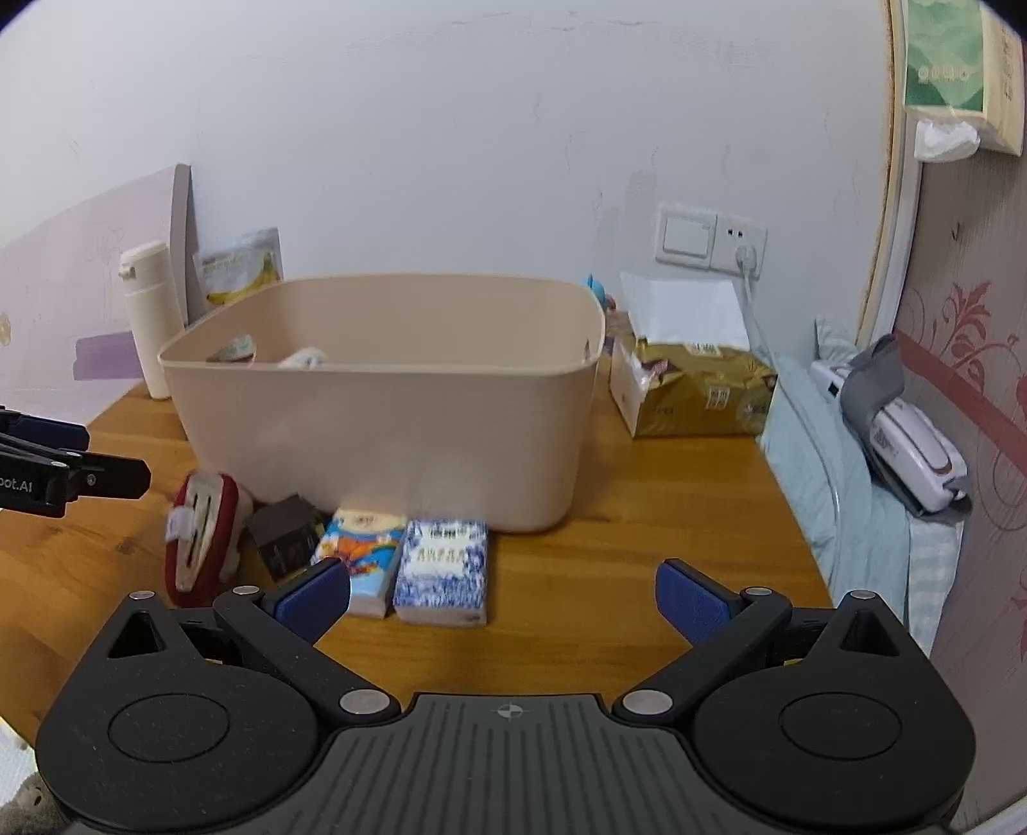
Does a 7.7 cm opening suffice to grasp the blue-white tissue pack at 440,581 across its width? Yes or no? Yes.
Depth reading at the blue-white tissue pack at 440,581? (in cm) 24.4 cm.
